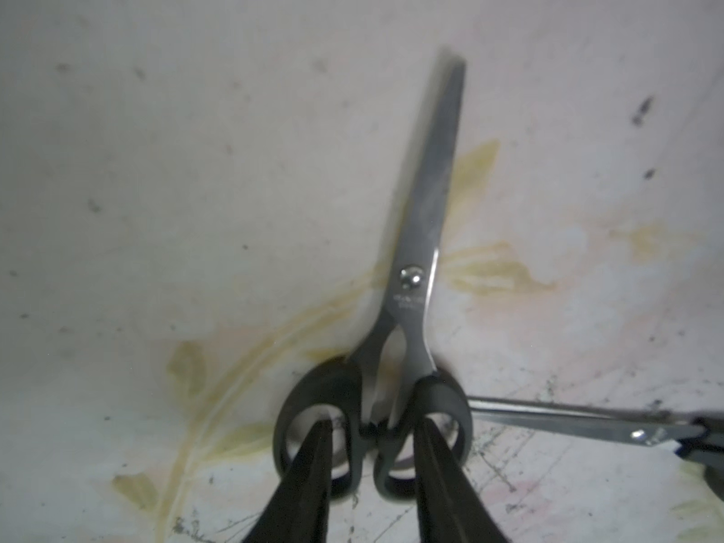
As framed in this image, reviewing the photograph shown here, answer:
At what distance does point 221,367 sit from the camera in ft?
0.268

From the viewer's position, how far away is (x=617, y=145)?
60 millimetres

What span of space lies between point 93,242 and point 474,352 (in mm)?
92

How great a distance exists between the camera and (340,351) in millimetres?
81

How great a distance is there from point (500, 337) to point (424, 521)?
2.06 inches

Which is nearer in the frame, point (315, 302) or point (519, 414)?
point (315, 302)

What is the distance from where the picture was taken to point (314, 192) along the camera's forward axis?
62 mm

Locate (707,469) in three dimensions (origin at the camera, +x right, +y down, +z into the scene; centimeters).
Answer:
(14.3, 7.7, 12.2)

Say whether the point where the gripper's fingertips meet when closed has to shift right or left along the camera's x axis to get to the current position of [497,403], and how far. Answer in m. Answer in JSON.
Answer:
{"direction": "right", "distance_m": 0.039}

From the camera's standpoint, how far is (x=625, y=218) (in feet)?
0.222

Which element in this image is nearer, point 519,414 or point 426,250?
point 426,250

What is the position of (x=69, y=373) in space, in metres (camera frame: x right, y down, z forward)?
(-0.073, 0.024, 0.080)

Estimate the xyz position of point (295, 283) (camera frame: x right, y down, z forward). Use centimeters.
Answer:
(-1.5, 0.2, 7.1)

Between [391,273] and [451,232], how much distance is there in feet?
0.053

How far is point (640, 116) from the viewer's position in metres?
0.058

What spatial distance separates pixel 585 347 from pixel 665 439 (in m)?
0.059

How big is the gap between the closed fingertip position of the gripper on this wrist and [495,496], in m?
0.067

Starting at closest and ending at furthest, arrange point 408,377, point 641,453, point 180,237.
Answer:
point 180,237 → point 408,377 → point 641,453

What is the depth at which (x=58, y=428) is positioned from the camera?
3.49 inches

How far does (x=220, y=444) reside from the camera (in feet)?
0.316

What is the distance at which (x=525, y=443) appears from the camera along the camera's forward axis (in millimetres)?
106

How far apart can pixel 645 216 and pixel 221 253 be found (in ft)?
0.316

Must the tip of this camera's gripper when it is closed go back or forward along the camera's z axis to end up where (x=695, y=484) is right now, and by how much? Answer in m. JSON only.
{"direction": "forward", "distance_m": 0.033}

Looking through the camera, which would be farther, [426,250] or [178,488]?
[178,488]

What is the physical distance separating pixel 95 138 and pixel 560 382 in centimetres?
12.7

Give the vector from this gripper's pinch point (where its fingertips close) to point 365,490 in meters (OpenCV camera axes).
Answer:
(-0.002, 0.027, 0.017)

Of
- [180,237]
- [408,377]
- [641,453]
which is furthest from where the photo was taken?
[641,453]
